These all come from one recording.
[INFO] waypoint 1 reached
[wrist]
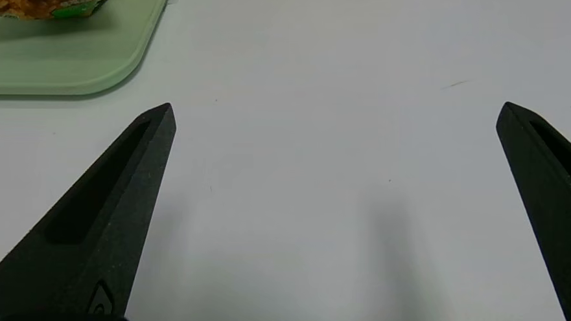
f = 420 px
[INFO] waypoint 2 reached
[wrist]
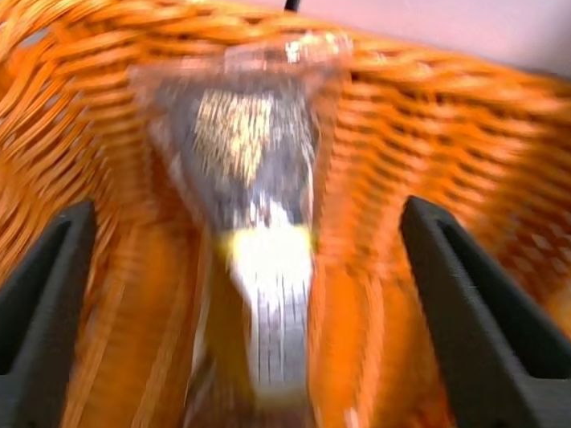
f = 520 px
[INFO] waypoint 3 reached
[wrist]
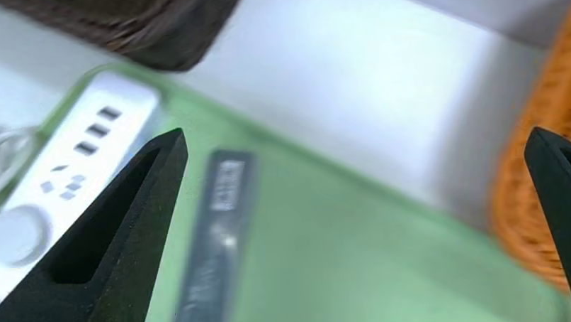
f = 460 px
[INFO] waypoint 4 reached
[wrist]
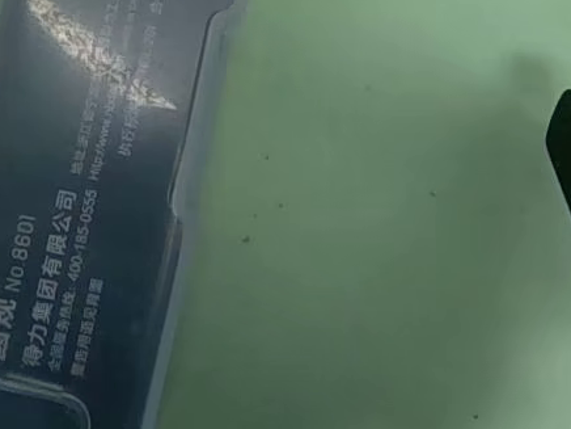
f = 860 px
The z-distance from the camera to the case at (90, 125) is 120 millimeters.
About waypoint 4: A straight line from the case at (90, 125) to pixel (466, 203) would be 62 millimeters long.
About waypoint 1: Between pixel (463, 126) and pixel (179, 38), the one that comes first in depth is pixel (463, 126).
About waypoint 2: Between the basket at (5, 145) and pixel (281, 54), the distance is 76 millimeters.
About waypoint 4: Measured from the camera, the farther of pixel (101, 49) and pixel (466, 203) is pixel (466, 203).
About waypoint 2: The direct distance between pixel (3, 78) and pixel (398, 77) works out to 105 millimeters.
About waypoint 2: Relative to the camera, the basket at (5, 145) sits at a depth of 129 millimeters.
